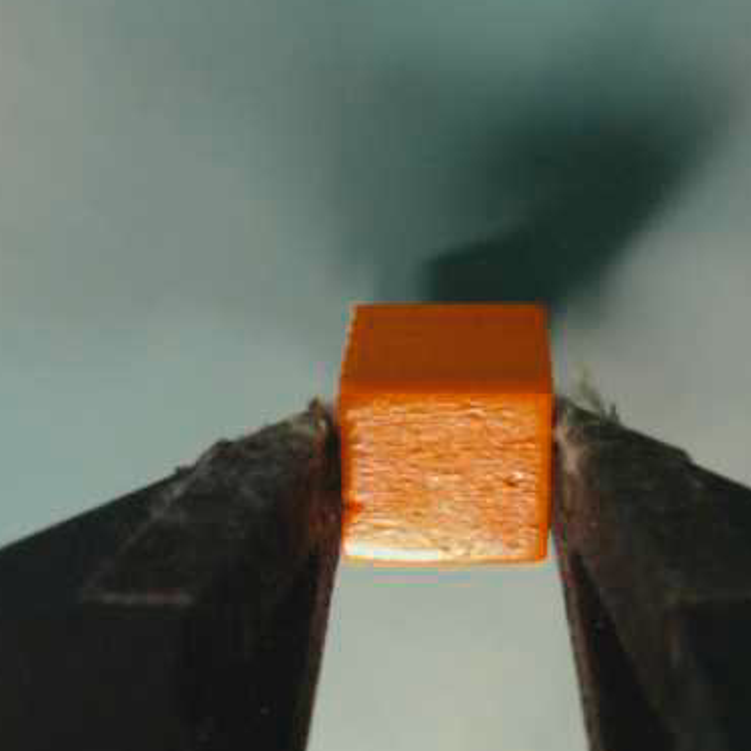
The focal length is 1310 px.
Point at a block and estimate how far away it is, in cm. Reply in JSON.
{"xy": [445, 433], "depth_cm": 13.9}
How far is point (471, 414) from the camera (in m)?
0.138
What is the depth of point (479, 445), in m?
0.139
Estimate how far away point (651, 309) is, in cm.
18.8
